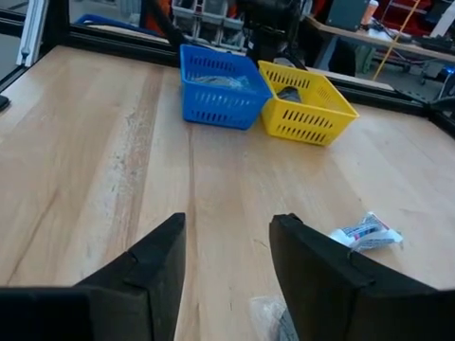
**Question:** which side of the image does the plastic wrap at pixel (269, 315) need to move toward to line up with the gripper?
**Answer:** Left.

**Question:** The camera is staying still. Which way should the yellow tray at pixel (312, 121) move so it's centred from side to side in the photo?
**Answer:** Left.

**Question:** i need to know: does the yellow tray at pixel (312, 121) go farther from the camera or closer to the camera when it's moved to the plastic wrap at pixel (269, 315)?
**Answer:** Closer.

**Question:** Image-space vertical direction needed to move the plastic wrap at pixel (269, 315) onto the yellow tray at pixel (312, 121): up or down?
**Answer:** Up.

